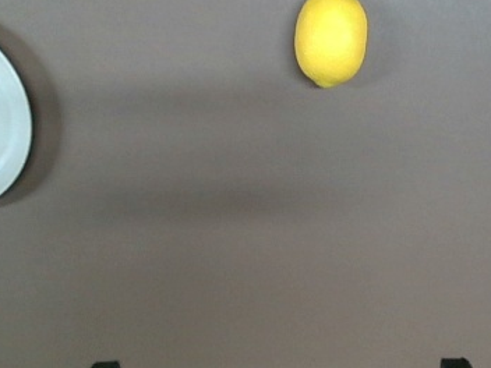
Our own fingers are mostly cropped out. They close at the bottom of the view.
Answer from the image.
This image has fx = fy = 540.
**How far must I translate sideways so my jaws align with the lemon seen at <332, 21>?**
Roughly 0.025 meters to the right.

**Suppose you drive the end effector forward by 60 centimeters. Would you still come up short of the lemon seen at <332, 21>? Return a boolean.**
False

